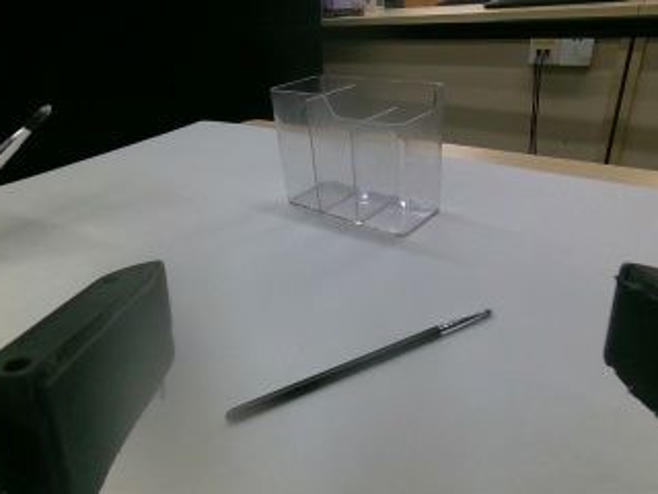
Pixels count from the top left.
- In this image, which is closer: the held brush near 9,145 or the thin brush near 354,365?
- The thin brush
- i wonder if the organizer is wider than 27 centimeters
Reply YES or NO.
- NO
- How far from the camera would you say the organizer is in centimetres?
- 32.2 centimeters
